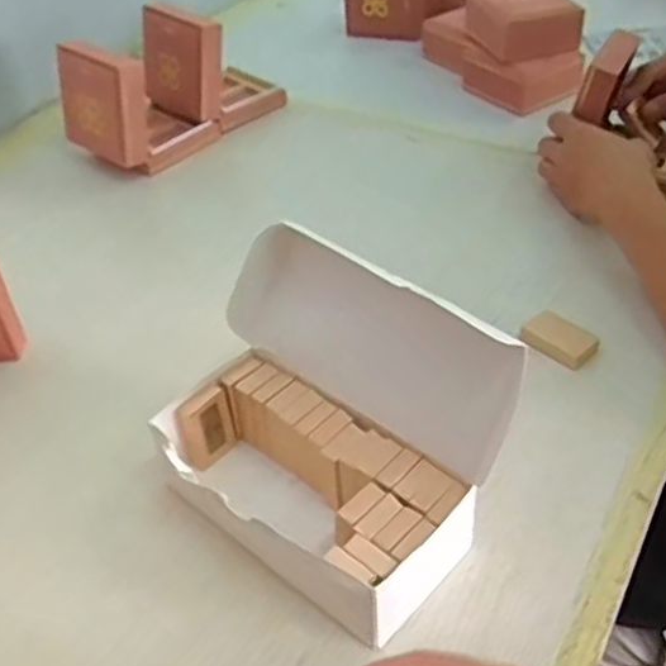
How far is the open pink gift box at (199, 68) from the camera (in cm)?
82.8
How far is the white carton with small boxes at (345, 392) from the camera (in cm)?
45.2
